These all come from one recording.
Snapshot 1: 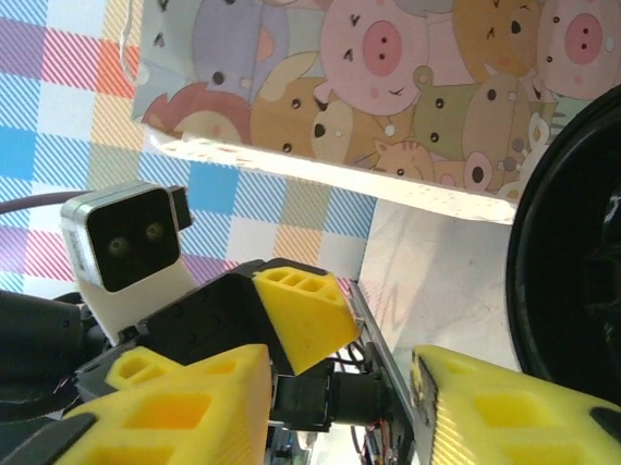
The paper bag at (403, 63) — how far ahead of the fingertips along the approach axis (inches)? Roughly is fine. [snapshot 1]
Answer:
6 inches
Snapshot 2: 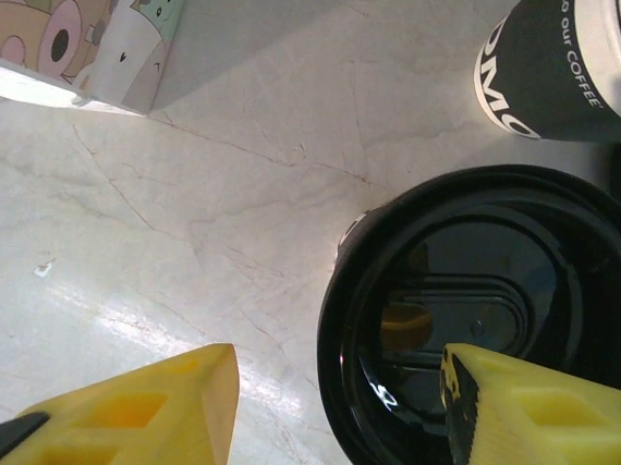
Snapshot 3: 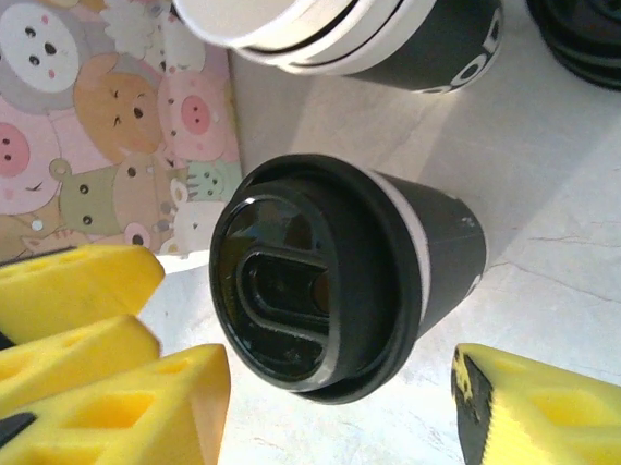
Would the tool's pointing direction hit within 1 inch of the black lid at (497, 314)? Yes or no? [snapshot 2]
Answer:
no
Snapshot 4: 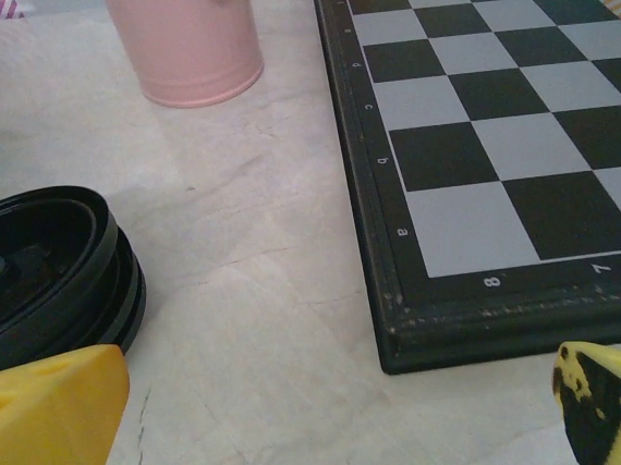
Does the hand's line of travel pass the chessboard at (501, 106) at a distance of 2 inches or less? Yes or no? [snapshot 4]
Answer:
no
